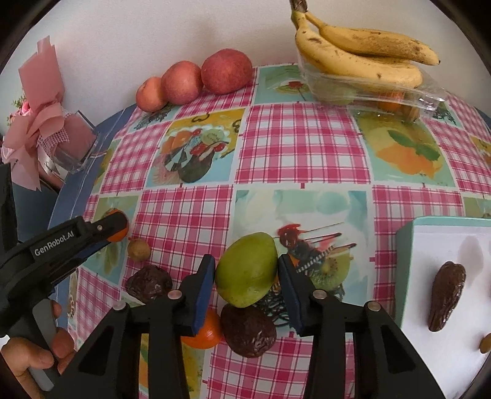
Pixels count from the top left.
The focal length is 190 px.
> Tell me how wide the smooth green mango at column 245, row 273 is.
Approx. 0.035 m.
> Which is closer: the pink-checked oilcloth at column 301, row 138, the smooth green mango at column 245, row 273?
The smooth green mango.
> How much distance lies between the wrinkled dark-purple passion fruit at column 249, row 330 and the pink-checked oilcloth at column 301, row 138, point to point?
Approx. 0.171 m.
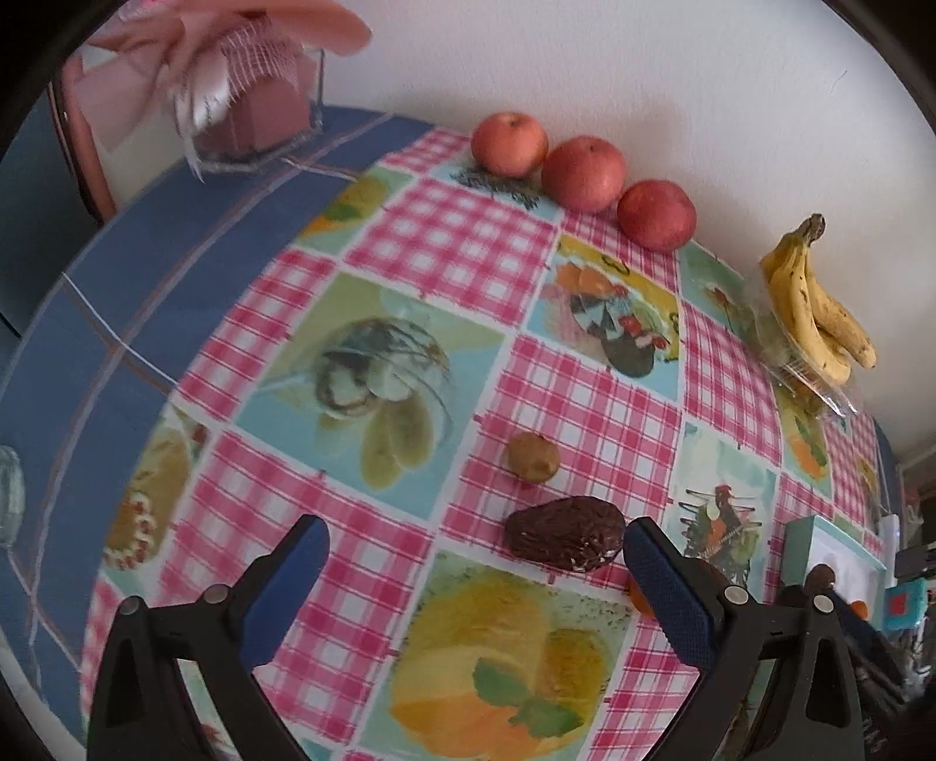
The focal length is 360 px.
> Tell me how wide the small brown kiwi at column 531, row 457 is.
Approx. 0.028 m.
> How much distance lies between the dark avocado at column 564, row 533 and the small brown kiwi at column 531, row 457, point to point?
Approx. 0.039 m.
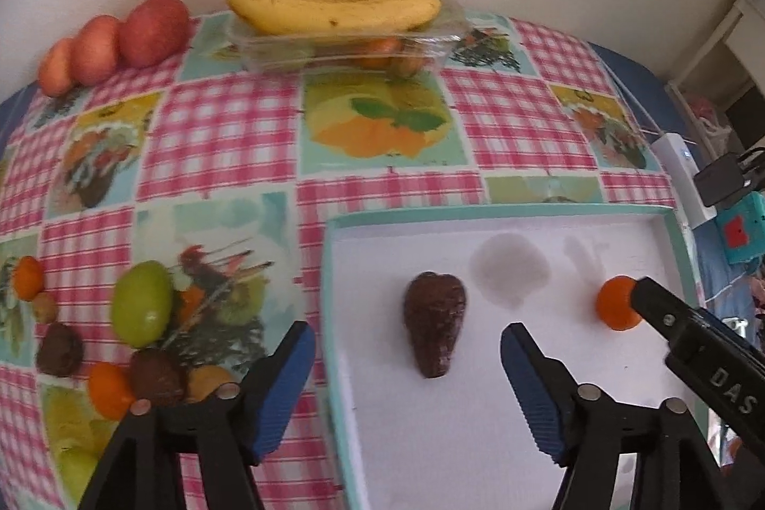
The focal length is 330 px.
> Tell me how wide the brown fruit at column 434, row 321 is.
Approx. 0.030 m.
> How much distance lies between the brown fruit at column 434, row 321 and the green fruit at column 142, row 310, point to point?
Approx. 0.157 m.
